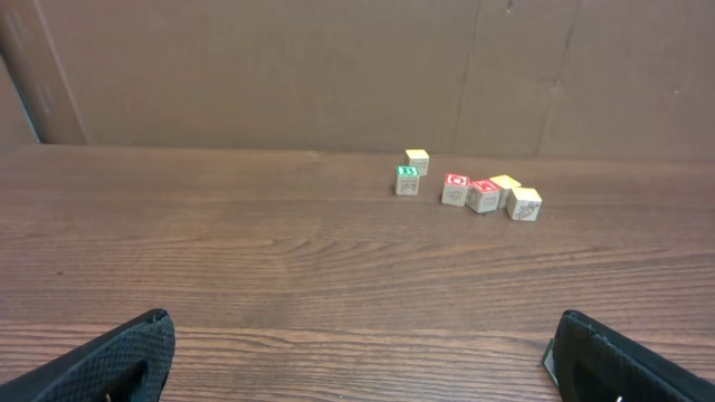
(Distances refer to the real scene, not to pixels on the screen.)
I want to know how far pixel (400, 348) is from pixel (292, 152).
Answer: about 40.8 cm
I want to know how far pixel (272, 49) is from pixel (55, 315).
Answer: about 42.6 cm
I want to know how far pixel (280, 34) is from pixel (217, 29).
Answer: about 9.4 cm
Is pixel (55, 315) nearer than 70 cm to the camera or not? Yes or no?
Answer: yes
Give me the range from the camera to pixel (217, 29).
Answer: about 53.4 cm
What's the camera's distance to pixel (272, 49)?
Answer: about 54.7 cm
